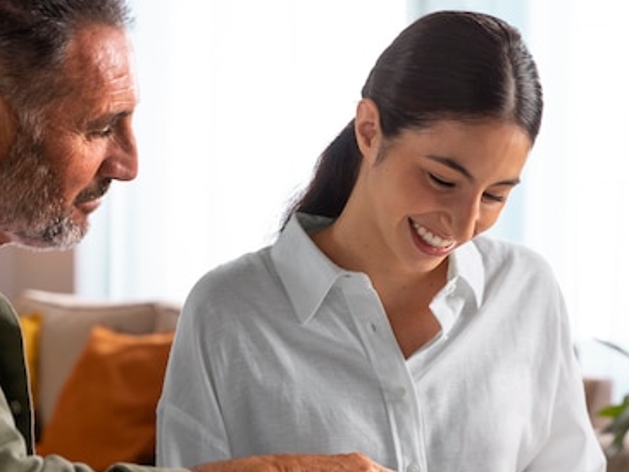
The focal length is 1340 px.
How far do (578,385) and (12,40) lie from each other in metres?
0.86

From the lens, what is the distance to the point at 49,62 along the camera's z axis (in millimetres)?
1138

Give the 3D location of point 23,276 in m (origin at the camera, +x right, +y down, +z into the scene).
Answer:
(-1.21, 0.17, 5.49)

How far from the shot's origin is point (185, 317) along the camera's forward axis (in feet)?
5.00

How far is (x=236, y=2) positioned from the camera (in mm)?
4659

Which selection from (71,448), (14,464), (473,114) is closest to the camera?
(14,464)

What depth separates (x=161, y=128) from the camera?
4.82 metres

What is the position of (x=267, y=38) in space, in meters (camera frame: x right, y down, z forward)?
(-0.16, -0.68, 4.60)

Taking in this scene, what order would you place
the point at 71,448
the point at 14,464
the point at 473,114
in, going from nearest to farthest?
the point at 14,464, the point at 473,114, the point at 71,448

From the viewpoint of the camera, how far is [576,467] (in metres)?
1.57

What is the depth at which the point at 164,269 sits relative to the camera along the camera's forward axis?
4827 millimetres

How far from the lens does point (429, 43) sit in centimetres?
153

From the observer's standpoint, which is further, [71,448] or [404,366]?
[71,448]

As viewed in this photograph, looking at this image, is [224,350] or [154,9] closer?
[224,350]

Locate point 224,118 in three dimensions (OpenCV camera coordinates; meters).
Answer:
(-0.31, -0.41, 4.68)

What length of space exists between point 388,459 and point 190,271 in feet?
10.9

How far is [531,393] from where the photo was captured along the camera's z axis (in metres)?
1.61

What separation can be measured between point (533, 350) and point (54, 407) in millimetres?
2885

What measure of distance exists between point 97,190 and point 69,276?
4166 millimetres

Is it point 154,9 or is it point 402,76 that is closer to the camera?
point 402,76

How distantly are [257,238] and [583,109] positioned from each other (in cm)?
130

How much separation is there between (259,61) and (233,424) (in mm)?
3254

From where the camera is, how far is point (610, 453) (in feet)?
9.66
